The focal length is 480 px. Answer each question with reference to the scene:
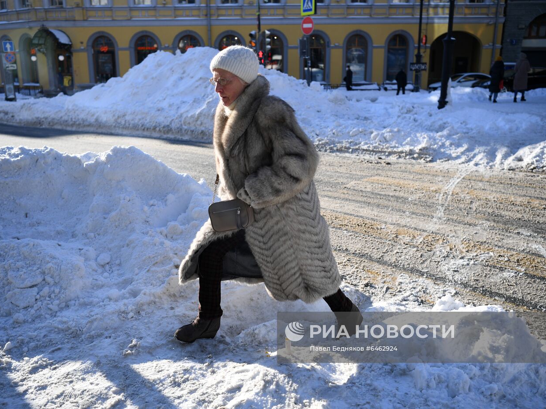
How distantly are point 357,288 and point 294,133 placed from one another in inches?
69.4

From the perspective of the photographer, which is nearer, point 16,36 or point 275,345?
point 275,345

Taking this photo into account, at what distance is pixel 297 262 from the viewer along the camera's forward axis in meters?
2.76

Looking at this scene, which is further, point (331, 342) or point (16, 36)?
point (16, 36)

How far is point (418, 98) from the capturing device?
21027mm

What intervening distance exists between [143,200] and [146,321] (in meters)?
1.57

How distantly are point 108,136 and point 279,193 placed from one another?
11586 millimetres

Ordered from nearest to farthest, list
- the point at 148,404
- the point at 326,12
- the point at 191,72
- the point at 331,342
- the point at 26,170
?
the point at 148,404 → the point at 331,342 → the point at 26,170 → the point at 191,72 → the point at 326,12

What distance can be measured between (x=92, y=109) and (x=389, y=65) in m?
21.3

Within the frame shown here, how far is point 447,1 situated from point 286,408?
1282 inches

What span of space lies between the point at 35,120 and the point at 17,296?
585 inches

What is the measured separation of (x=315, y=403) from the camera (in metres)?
2.40

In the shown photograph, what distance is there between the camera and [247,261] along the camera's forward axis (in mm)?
2906

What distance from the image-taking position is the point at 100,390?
2.61 meters

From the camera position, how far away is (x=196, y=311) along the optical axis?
3493 millimetres

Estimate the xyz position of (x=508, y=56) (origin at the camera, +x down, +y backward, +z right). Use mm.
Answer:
(-9394, -30566, 14886)

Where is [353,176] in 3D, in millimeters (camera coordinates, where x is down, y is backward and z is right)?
(-460, -7927, 1313)

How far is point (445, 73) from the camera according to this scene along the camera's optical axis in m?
13.3

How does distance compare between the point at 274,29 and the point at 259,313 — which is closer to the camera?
the point at 259,313

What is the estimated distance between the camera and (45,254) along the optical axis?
12.2 feet

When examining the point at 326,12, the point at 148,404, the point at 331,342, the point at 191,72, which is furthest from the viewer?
the point at 326,12

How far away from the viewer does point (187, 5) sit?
102 ft

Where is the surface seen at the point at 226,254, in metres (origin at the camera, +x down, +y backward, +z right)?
(0.30, -2.92, -0.28)
